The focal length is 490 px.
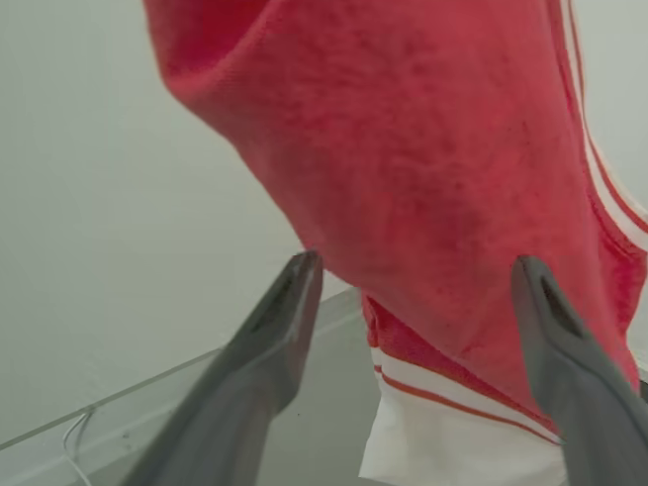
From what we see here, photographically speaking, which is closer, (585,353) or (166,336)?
(585,353)

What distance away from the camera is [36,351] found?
0.691 m

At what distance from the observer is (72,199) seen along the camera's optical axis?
0.664 metres

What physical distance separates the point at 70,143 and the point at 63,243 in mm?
126

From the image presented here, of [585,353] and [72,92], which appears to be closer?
[585,353]

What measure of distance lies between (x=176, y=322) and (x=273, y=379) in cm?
72.6

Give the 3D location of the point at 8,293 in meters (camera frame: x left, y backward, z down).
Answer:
(0.377, -0.659, 0.061)

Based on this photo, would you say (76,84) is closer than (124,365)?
Yes

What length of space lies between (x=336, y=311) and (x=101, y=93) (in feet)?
1.599

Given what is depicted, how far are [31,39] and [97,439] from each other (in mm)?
528

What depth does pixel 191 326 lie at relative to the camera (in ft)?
2.576

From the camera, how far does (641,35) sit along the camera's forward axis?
1.803 ft

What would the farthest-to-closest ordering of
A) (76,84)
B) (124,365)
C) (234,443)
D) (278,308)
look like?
(124,365)
(76,84)
(278,308)
(234,443)

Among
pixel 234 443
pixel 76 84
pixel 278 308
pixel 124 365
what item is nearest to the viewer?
pixel 234 443

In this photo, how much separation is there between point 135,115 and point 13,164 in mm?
144

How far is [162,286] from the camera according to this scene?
747mm

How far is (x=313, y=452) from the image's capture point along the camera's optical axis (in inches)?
25.44

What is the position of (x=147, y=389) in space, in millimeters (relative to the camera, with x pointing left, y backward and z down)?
(256, -774, 216)

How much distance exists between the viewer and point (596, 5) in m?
0.592

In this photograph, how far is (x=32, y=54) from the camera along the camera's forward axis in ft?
1.987

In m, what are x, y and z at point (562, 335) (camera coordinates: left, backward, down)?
(-0.042, -0.079, 0.016)

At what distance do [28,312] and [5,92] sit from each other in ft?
0.867

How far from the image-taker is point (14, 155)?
624mm
